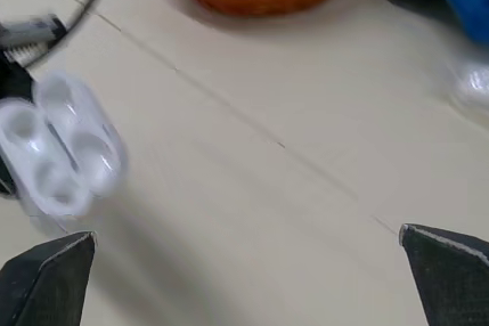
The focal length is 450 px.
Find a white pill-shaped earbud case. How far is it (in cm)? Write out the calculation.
Pixel: (60, 146)
Edges: (14, 178), (114, 128)
Size in pixels = √((114 − 14)² + (178 − 128)²) = 112 px
Actual size ≈ 4.3 cm
Distance = focal length × actual size ÷ size in pixels = 450 × 4.3 ÷ 112 = 17.3 cm
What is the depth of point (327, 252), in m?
0.32
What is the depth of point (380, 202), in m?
0.35
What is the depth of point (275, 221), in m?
0.34
